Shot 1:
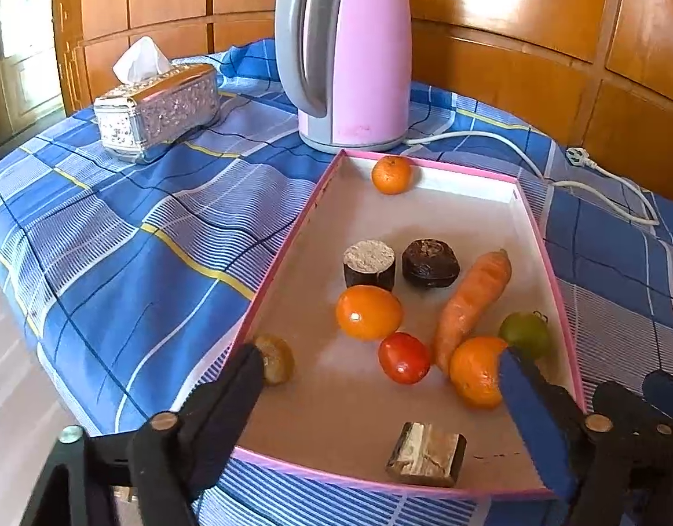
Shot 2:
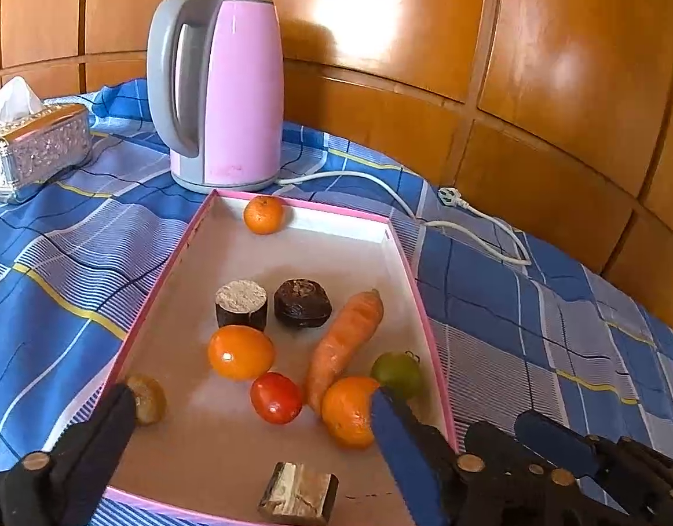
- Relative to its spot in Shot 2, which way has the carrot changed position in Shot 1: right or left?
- right
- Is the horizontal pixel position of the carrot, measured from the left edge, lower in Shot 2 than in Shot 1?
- yes
